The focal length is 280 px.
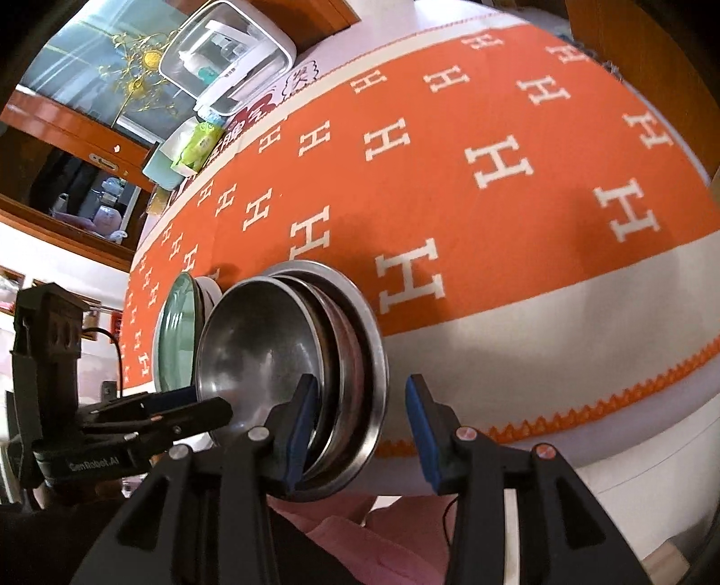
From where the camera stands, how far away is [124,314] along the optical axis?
0.59 metres

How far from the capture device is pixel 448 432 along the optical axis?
0.08 metres

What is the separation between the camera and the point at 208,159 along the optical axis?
0.50m

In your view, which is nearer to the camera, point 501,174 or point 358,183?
point 501,174

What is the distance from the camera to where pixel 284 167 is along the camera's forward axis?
299 millimetres

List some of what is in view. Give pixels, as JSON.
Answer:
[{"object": "box", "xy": [225, 54]}]

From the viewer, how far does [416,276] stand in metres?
0.18

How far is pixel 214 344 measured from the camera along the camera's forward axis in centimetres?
16.6

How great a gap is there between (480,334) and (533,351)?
1.33 inches

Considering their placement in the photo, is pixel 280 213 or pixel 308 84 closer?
pixel 280 213

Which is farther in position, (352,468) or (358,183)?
(358,183)

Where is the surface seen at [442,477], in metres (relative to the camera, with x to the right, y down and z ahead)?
(0.023, 0.048, 0.066)

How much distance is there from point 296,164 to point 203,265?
0.19m

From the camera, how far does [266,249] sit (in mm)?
271

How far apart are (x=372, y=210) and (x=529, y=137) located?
14.8 centimetres

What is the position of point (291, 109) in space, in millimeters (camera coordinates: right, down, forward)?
(-113, -327, 350)

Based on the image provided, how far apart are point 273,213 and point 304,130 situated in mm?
135

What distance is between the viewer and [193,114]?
0.59 meters
